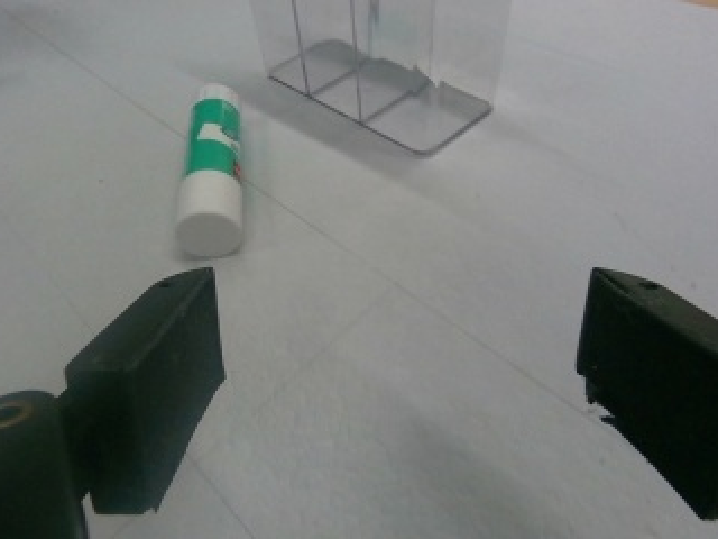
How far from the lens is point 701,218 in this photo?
0.653ft

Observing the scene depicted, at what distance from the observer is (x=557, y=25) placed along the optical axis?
0.31 metres

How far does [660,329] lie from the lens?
0.08 metres

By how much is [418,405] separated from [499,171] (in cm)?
12.0

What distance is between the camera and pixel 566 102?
0.26m

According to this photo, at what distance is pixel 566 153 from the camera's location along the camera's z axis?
229 mm

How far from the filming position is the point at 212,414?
159 millimetres

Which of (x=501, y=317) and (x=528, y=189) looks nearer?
(x=501, y=317)

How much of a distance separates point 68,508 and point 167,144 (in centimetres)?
23.6

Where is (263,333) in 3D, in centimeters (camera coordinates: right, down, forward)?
(-3.5, 2.3, 17.7)

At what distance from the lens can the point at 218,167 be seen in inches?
7.89

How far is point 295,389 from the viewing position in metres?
0.16

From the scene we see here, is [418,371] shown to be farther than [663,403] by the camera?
Yes

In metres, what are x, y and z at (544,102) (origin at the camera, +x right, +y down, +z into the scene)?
(0.097, -0.088, 0.256)

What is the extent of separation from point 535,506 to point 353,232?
0.12 meters

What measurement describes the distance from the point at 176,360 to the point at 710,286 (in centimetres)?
18.7

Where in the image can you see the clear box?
[387, 59]

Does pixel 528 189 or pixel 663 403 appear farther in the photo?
pixel 528 189

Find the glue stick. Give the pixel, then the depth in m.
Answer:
[209, 169], 0.198 m
